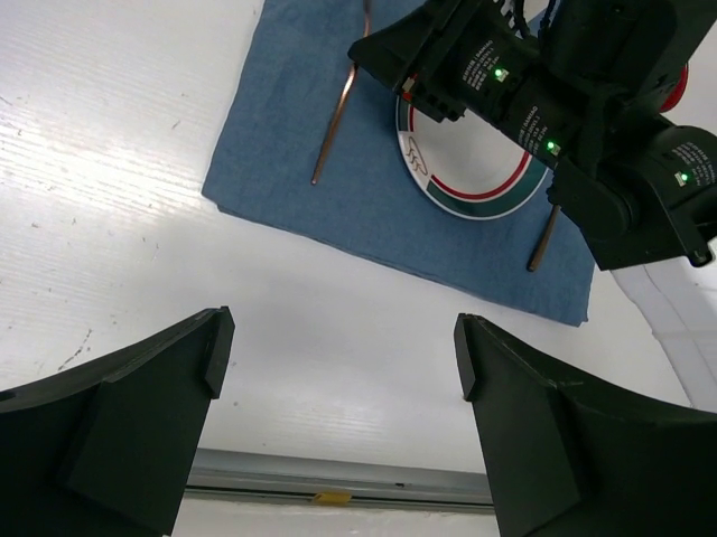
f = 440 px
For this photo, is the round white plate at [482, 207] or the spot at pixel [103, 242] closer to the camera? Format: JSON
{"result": "spot at pixel [103, 242]"}
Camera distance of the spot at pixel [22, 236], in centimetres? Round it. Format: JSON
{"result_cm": 33}
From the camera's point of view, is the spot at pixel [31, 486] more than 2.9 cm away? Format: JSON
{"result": true}
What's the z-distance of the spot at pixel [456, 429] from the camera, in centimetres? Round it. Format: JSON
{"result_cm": 51}
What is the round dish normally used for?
Serving or holding food.
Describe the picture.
A black robot arm reaches over a plate with a red and green rim on a blue cloth, with thin copper-colored utensils on either side, on a white table, while two dark gripper fingers show at the bottom.
